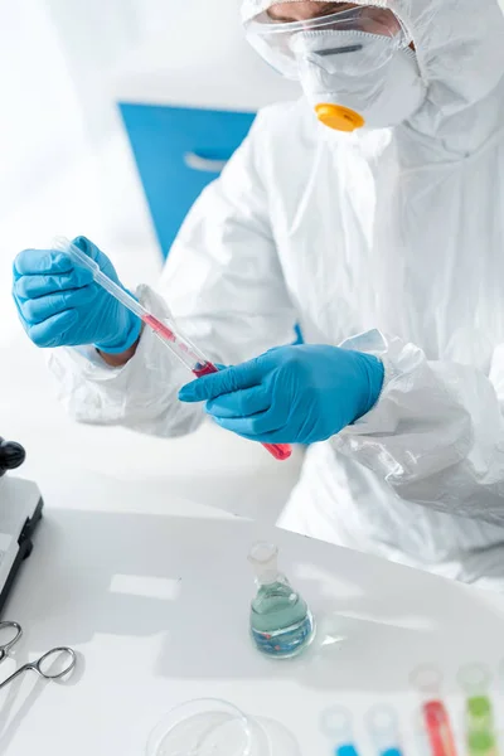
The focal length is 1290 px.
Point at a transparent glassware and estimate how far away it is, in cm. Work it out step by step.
Location: (277, 609)
Opposite edges: (260, 543), (290, 657)
Apparent span = sqrt((290 - 260)^2 + (657 - 543)^2) = 118 px
Physical span: about 9.5 cm
Depth = focal length * physical span / apparent span = 1290 * 9.5 / 118 = 103.9 cm
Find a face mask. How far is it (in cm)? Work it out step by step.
Location: (358, 78)
Opposite edges: (291, 49), (421, 102)
Apparent span = sqrt((421 - 291)^2 + (102 - 49)^2) = 140 px
Physical span: about 13.4 cm
Depth = focal length * physical span / apparent span = 1290 * 13.4 / 140 = 123.5 cm
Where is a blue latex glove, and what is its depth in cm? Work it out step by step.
Location: (292, 395)
Opposite edges: (182, 400), (381, 382)
Apparent span = sqrt((381 - 182)^2 + (400 - 382)^2) = 200 px
Physical span: about 17.4 cm
Depth = focal length * physical span / apparent span = 1290 * 17.4 / 200 = 112.2 cm
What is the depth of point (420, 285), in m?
1.323
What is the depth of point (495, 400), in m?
1.219
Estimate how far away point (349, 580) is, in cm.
109.8
